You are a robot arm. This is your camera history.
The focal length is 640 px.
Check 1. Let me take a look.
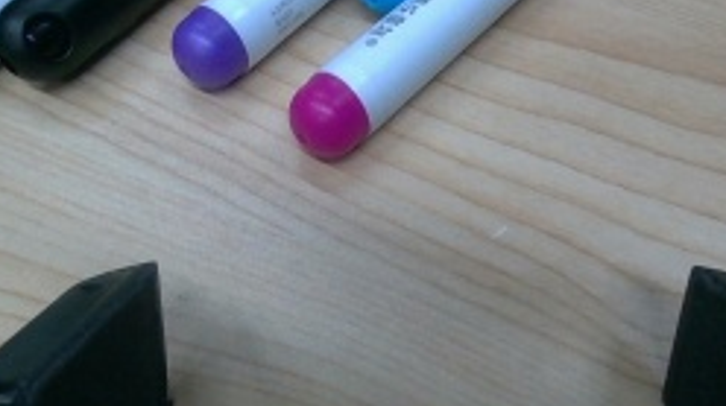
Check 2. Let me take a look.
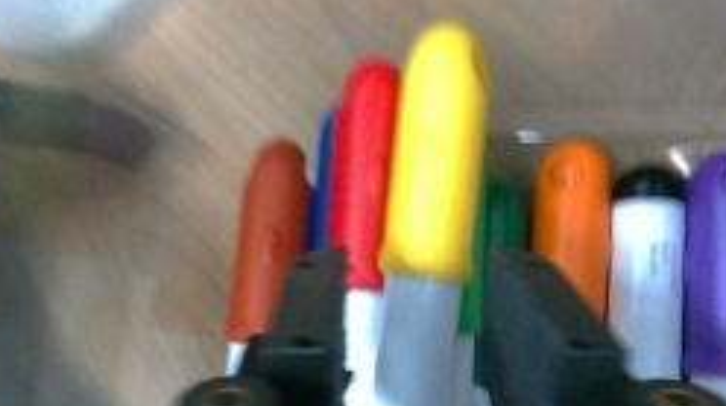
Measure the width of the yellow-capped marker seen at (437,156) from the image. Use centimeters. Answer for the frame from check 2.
1.7 cm
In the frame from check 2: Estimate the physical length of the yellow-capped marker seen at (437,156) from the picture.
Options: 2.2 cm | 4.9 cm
4.9 cm
